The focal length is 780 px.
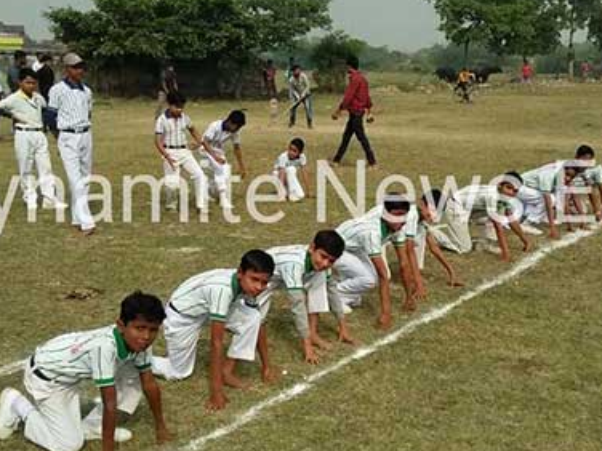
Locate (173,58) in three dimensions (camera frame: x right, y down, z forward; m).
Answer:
(-5.29, -7.04, 33.25)

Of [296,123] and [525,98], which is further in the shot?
[525,98]

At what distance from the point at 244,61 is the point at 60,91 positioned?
2578cm

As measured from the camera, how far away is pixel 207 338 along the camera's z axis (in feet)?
20.0

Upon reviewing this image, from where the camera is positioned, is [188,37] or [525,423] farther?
[188,37]

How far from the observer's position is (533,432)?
444 centimetres

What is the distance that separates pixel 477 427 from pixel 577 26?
6005 cm

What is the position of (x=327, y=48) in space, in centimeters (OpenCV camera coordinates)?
(140, -932, 4074)

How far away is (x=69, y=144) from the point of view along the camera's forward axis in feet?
31.1

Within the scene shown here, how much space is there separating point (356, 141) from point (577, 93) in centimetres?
2612

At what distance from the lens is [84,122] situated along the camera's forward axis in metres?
9.50

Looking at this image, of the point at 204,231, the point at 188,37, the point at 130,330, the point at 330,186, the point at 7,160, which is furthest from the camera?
the point at 188,37

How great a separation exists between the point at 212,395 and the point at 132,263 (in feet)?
11.4

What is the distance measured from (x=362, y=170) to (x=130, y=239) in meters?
5.60

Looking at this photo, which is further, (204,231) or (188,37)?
(188,37)

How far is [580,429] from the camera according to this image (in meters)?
4.45

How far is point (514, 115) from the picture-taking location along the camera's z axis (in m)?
25.9

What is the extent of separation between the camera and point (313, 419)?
4.70m

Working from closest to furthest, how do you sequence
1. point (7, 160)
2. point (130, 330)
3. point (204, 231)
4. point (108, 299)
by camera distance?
point (130, 330) < point (108, 299) < point (204, 231) < point (7, 160)

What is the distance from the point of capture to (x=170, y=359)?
5.26 meters

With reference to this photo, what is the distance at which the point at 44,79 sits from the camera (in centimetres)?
1257

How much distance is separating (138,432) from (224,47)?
97.9 ft

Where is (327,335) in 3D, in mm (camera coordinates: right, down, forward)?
(215, 861, 6187)
